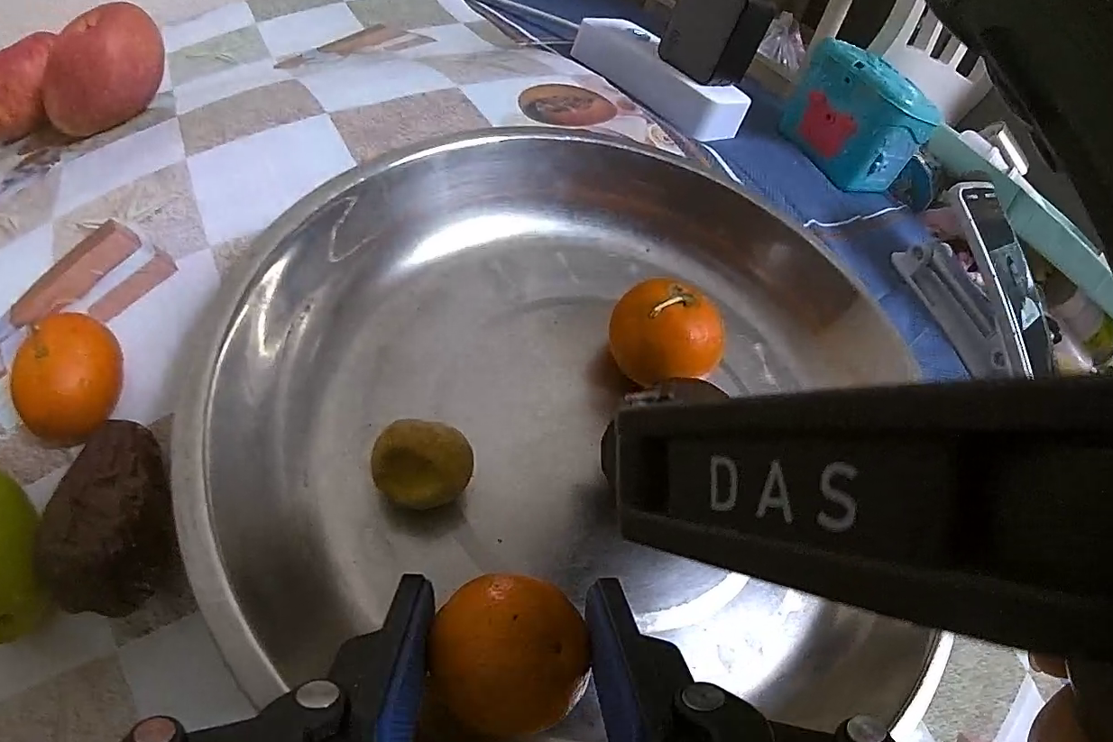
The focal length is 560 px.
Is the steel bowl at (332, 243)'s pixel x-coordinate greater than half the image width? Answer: no
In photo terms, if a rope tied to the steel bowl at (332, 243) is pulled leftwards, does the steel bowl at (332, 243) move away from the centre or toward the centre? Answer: away from the centre
